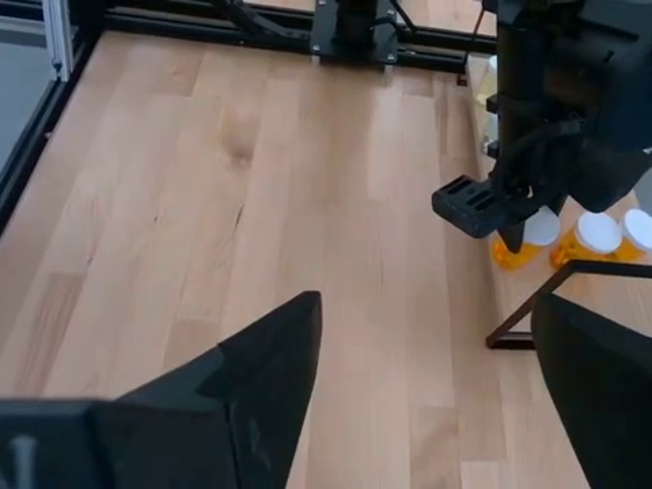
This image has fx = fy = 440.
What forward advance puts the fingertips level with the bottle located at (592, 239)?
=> 29.6 centimeters
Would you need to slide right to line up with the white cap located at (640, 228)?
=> yes
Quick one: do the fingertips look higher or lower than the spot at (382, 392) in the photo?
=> higher
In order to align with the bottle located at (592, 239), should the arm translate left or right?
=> right
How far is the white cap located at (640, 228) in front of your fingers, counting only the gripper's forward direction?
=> 31.1 centimeters
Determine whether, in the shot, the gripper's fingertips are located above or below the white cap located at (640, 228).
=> below
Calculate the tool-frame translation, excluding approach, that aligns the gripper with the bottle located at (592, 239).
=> 18.7 centimeters right, then 8.9 centimeters down
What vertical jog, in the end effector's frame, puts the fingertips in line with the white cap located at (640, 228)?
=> 8.3 centimeters down
